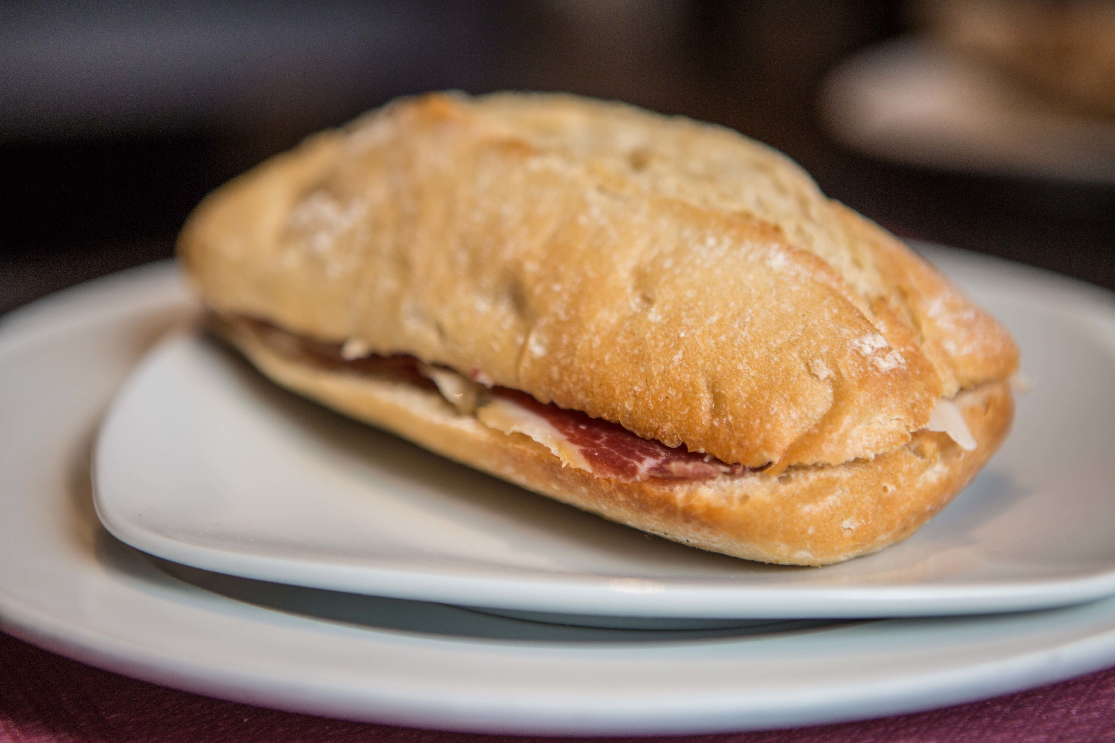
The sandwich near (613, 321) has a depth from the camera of nine inches.
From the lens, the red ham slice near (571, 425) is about nine inches away.
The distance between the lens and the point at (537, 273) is nine inches.
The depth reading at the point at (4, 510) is nine inches.
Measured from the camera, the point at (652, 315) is nine inches away.
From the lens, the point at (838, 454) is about eight inches away.
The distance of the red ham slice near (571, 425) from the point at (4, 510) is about three inches.
